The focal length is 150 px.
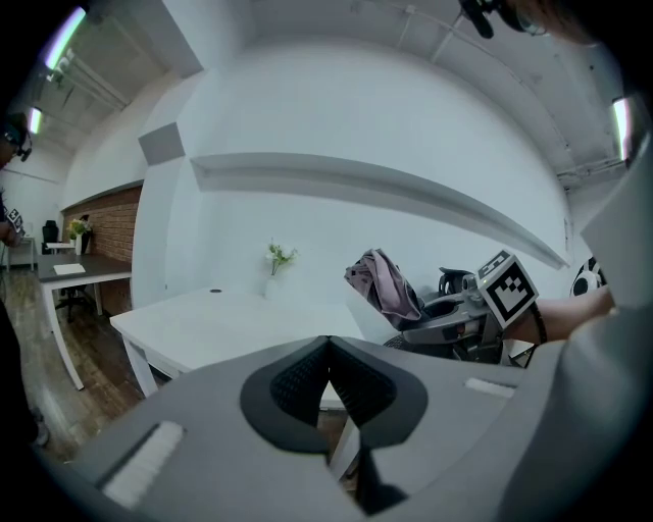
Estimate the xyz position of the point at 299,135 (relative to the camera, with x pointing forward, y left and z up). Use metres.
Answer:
(0.629, 0.134, 0.618)

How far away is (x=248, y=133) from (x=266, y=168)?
223 mm

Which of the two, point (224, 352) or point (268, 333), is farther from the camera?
point (268, 333)

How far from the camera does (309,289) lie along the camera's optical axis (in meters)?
0.82

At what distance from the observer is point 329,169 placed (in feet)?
2.50

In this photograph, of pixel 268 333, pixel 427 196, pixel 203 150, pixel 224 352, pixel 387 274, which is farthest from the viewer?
pixel 427 196

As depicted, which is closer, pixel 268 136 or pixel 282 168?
pixel 268 136

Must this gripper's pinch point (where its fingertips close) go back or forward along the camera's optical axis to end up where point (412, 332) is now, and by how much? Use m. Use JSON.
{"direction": "forward", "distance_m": 0.077}

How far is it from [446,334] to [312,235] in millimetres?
726

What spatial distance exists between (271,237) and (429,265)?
93.3cm

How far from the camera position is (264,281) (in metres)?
0.81

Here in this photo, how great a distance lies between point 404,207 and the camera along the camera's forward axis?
82.2 centimetres

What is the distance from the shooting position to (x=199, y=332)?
34.1cm

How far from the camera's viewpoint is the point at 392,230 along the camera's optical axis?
2.698ft

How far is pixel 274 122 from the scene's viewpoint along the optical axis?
0.62 meters

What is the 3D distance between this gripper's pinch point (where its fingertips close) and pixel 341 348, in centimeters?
2.2

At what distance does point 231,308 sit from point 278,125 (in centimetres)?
90.3

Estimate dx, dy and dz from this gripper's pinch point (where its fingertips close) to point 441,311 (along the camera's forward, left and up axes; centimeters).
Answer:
(11.4, -19.1, -3.6)

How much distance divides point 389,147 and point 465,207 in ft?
2.33

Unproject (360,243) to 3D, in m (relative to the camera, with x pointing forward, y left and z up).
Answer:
(0.818, -0.184, 0.093)

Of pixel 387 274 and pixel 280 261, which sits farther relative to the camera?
pixel 280 261

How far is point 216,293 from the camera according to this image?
27.23 inches

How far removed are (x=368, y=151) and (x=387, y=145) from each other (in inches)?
4.57

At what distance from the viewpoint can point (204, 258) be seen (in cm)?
78.7

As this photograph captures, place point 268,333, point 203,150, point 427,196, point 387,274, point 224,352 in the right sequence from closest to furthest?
point 387,274 → point 224,352 → point 268,333 → point 203,150 → point 427,196

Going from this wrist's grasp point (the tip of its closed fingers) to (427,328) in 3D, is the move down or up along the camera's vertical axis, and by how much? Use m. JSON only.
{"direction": "down", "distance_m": 0.038}

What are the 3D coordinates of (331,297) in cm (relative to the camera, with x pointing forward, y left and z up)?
(82.3, -2.4, -20.1)
